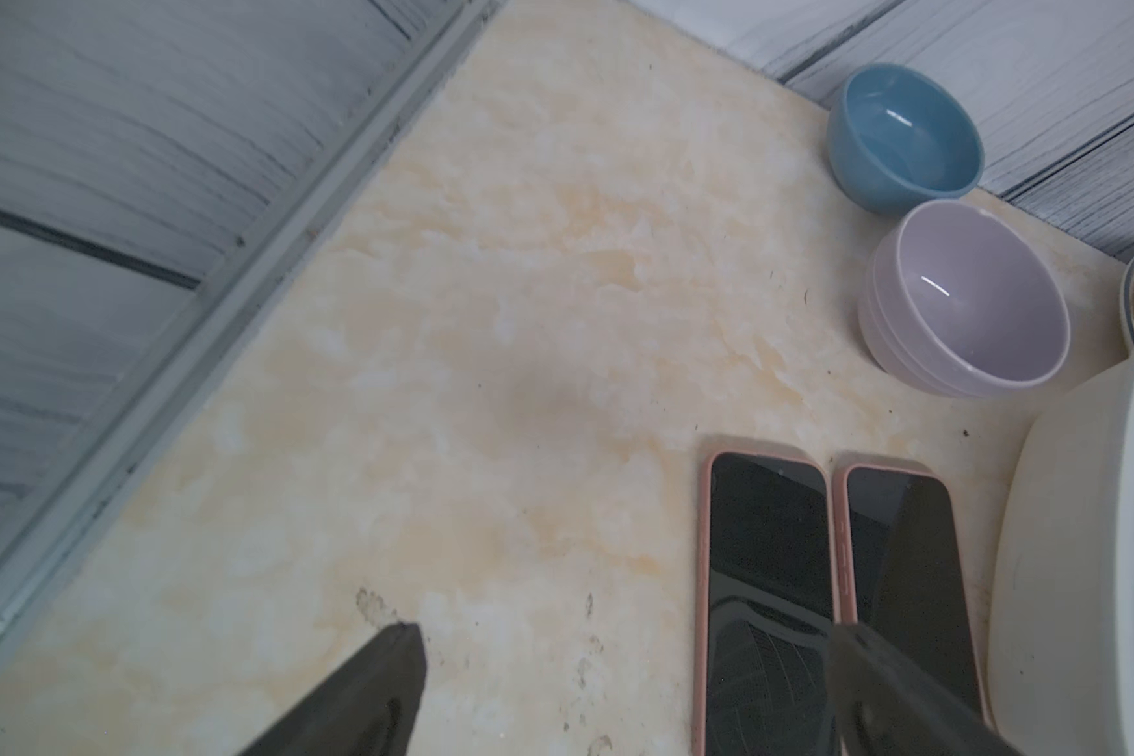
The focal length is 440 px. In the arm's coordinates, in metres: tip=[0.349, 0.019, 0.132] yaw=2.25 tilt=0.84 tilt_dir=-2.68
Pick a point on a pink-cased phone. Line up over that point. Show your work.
Pink-cased phone: pixel (763, 451)
Spot straight below the gripper: (550, 590)
Error right in the picture ≈ 0.120 m
Error up in the picture ≈ 0.068 m
Picture right, in the arm's axes = (cos(yaw), sin(yaw)) = (cos(2.25), sin(2.25)) = (-0.628, 0.778)
Picture up, in the arm's axes = (-sin(yaw), cos(yaw)) = (-0.778, -0.628)
Move = error right × picture right + error up × picture up = 0.120 × (-0.628, 0.778) + 0.068 × (-0.778, -0.628) = (-0.128, 0.051) m
Target = tip + move = (0.349, 0.019) + (-0.128, 0.051) = (0.221, 0.070) m
Length of the move = √((-0.128)² + 0.051²) = 0.138 m
Lined up before moving (within 0.02 m)? 0.138 ≥ 0.02, so no
